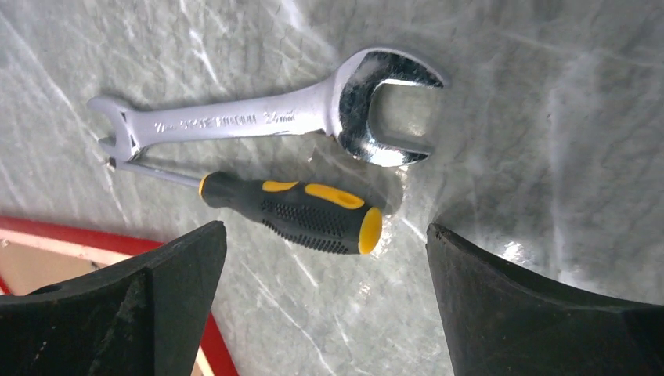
axial distance tip to the wrench near <326, 107> (cm)	3.5
fingertips to the screwdriver near <314, 215> (cm)	0.8
